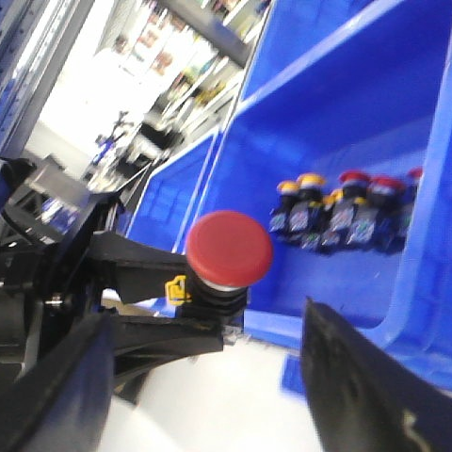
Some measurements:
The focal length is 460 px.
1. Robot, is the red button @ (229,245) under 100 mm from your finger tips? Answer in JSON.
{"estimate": true}
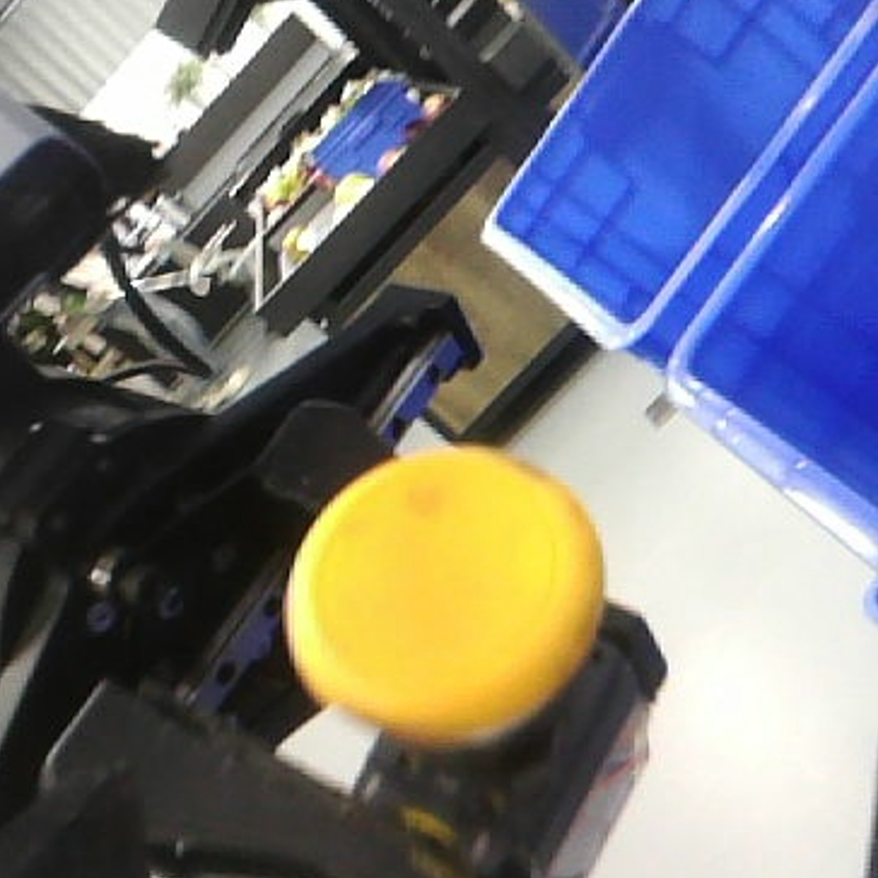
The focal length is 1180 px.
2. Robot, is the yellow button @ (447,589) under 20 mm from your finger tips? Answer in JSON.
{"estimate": false}
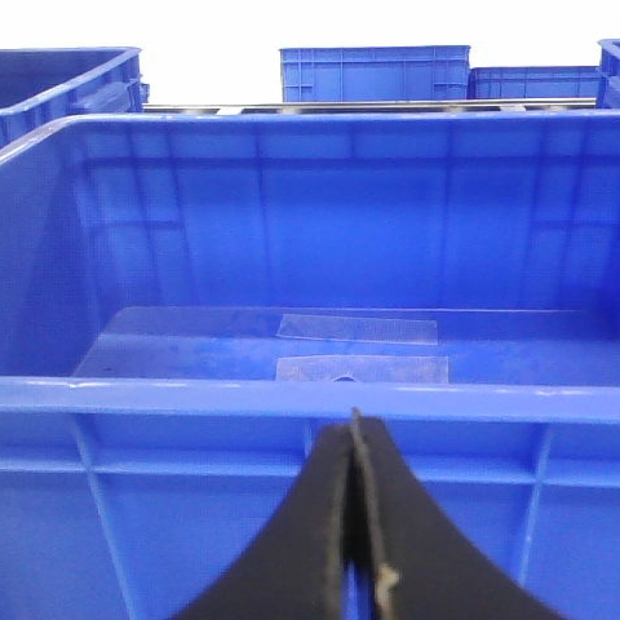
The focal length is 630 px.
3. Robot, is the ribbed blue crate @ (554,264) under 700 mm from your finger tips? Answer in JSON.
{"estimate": true}
